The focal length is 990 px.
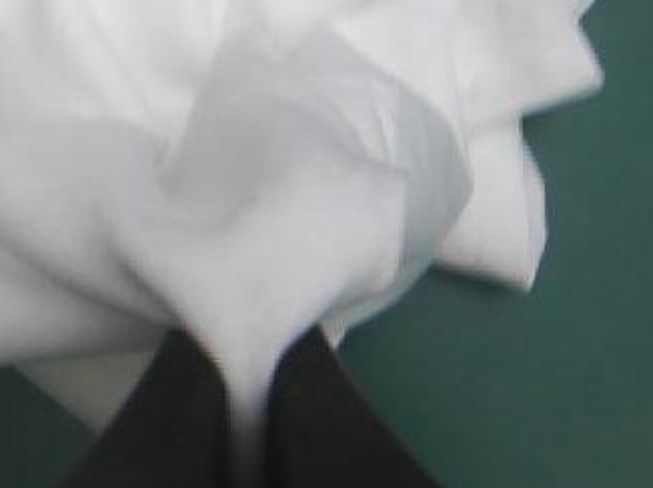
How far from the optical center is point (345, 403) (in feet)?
0.316

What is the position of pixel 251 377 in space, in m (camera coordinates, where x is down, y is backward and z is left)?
(0.013, -0.102, 0.008)

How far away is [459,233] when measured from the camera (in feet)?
0.904

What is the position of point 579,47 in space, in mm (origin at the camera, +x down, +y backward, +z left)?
(-55, -278, -70)

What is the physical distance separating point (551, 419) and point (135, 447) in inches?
8.32

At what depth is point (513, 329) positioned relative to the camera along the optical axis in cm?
28.5

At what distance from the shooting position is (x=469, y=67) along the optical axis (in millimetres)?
276

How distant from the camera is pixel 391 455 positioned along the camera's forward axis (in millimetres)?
89

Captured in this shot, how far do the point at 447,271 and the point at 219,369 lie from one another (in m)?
0.190

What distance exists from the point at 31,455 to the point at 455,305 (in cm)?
12.2

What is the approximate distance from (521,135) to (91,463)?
227mm

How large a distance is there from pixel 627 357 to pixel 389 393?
0.065 meters

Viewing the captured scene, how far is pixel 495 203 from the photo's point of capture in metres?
0.277

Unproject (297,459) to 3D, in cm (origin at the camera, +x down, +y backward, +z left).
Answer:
(1.8, -8.7, 0.3)

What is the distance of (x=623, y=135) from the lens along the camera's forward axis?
29.3 centimetres

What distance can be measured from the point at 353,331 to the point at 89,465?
20.2cm

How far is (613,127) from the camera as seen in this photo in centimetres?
29.4

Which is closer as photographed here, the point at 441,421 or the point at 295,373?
the point at 295,373

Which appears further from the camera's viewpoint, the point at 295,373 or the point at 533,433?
the point at 533,433

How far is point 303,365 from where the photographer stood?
0.339 feet
